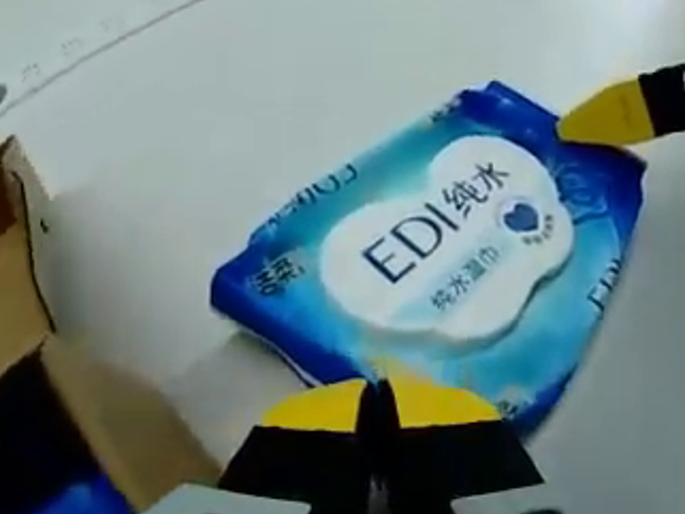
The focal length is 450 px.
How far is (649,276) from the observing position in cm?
18.8

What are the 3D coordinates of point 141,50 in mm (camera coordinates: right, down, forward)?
(-153, -146, 285)

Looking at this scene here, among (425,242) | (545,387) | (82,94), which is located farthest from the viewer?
(82,94)

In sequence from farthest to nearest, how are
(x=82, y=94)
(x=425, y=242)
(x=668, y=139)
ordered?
(x=82, y=94)
(x=668, y=139)
(x=425, y=242)

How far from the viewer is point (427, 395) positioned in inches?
4.11

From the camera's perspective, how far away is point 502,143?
0.616ft

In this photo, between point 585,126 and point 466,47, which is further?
point 466,47

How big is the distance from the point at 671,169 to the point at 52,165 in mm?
382

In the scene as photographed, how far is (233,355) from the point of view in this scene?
0.18m

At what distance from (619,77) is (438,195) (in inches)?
8.39

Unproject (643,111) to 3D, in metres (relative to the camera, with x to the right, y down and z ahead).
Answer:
(0.119, -0.053, 0.143)

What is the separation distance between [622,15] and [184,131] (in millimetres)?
385

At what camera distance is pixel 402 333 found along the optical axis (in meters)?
0.15

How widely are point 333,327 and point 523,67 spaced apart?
0.749 feet

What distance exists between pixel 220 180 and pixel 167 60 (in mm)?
125

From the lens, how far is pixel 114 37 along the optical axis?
297 mm

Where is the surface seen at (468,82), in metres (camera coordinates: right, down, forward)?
(0.078, -0.108, 0.259)

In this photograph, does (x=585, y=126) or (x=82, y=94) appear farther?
(x=82, y=94)

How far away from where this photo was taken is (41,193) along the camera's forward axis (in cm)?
20.2

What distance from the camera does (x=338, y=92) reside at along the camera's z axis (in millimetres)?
255

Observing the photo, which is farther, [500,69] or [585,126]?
[500,69]

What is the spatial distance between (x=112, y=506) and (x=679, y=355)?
233mm

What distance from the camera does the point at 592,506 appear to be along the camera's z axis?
0.461ft
